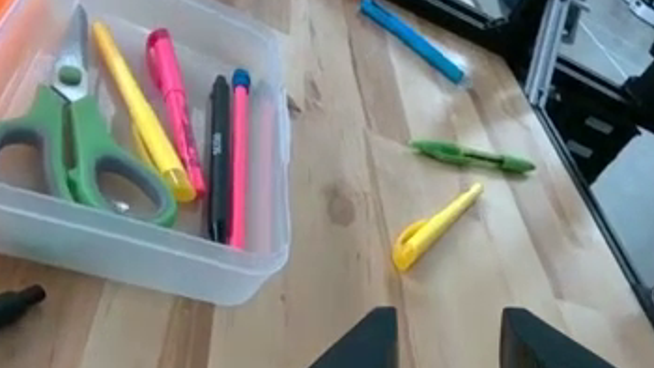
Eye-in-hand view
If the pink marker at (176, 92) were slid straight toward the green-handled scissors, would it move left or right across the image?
left
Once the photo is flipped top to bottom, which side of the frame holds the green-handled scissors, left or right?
left
